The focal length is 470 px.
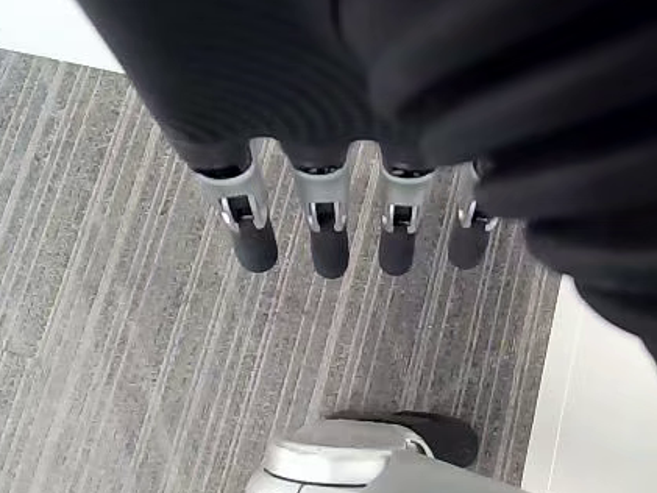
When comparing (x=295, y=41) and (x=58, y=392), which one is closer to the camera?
(x=295, y=41)

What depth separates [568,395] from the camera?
1.547 feet

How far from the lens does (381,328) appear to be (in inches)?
22.04

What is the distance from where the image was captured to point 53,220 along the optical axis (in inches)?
25.09

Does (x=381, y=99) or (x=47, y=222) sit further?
(x=47, y=222)

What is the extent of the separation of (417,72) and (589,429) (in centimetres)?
48.9

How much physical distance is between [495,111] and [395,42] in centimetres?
1.6

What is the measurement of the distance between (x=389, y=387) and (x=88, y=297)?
377 millimetres

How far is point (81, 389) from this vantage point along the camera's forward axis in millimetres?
597

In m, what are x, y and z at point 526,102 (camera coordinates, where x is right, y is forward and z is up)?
(0.026, 0.060, 0.019)

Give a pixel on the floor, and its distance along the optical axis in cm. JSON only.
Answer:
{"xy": [75, 361], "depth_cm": 60.3}

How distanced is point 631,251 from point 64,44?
73.7 cm

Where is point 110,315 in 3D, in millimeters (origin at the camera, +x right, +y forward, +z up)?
(-256, 608, -85)

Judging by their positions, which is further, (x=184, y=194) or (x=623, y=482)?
(x=184, y=194)

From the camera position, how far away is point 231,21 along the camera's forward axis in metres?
0.07

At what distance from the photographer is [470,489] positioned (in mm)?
174

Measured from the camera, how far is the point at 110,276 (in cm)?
61.6

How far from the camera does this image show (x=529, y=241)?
76 mm
